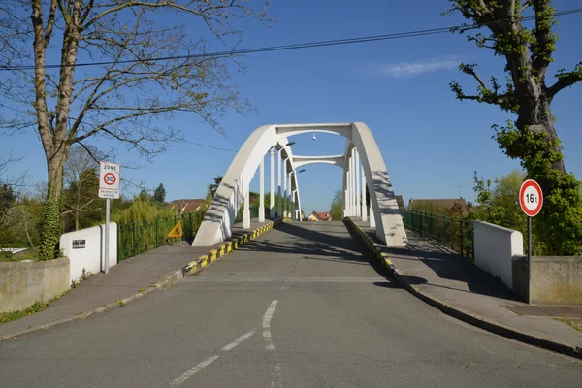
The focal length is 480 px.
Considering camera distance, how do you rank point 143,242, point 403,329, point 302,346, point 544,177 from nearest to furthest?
point 302,346, point 403,329, point 544,177, point 143,242

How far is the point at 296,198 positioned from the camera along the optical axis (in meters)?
69.5

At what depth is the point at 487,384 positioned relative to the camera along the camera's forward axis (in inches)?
190

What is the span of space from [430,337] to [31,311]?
6973 millimetres

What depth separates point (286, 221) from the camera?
45.3 m

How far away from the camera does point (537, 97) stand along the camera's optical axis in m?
11.7

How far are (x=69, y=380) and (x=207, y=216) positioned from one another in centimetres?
1463

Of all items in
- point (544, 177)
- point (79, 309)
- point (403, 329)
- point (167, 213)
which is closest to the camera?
point (403, 329)

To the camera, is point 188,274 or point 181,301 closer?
point 181,301

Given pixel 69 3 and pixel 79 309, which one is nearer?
pixel 79 309

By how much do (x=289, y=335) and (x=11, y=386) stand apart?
11.4 ft

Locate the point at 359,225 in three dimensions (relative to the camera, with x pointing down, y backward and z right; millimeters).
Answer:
(2021, -30875, 4385)

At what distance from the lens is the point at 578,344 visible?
6191 millimetres

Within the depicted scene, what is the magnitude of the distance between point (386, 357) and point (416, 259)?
29.0 feet

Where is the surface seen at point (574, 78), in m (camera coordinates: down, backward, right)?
(-2.67, -11.10, 6.54)

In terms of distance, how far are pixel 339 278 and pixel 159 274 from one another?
4590 mm

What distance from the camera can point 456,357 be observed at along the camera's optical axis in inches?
230

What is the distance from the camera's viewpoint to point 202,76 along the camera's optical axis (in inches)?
504

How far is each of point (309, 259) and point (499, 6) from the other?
930 centimetres

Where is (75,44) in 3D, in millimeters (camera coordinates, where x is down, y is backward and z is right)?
(-3754, -12062, -5407)

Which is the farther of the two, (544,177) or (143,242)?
(143,242)

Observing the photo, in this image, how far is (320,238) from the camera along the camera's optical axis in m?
24.4

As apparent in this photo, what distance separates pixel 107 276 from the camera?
11.7 meters
